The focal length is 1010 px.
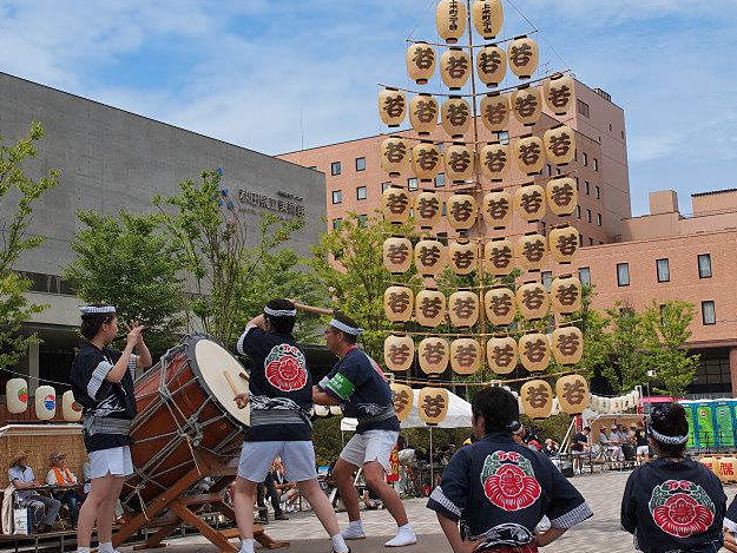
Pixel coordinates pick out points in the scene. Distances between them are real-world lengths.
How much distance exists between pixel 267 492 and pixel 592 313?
116 feet

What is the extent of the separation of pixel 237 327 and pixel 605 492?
1190 centimetres

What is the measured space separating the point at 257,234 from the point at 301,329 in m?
5.36

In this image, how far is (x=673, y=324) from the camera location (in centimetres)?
5682

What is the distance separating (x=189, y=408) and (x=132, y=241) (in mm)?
23942

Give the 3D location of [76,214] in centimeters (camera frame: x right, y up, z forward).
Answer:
(-1027, 220, 3516)

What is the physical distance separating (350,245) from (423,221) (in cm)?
1499

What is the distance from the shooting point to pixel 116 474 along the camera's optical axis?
24.2 feet

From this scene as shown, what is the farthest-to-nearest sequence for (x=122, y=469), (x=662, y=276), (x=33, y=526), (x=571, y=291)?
(x=662, y=276)
(x=571, y=291)
(x=33, y=526)
(x=122, y=469)

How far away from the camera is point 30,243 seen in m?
20.5

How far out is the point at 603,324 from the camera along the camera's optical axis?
56.6 metres

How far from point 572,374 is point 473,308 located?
8.20 ft

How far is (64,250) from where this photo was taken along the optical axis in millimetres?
34686

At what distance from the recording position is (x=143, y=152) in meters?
38.7

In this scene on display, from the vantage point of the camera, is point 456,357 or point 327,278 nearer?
point 456,357

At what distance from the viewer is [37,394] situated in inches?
761

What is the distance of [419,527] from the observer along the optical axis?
1936cm

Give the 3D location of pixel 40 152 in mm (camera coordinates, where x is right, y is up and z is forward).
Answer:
(-11212, 4234, 34176)

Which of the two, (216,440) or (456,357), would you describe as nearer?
(216,440)

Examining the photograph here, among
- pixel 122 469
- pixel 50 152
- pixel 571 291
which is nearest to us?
pixel 122 469

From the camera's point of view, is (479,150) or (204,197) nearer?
(479,150)

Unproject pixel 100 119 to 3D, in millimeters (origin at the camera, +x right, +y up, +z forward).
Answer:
(-9896, 5798, 36943)

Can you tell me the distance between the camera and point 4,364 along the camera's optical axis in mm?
18929
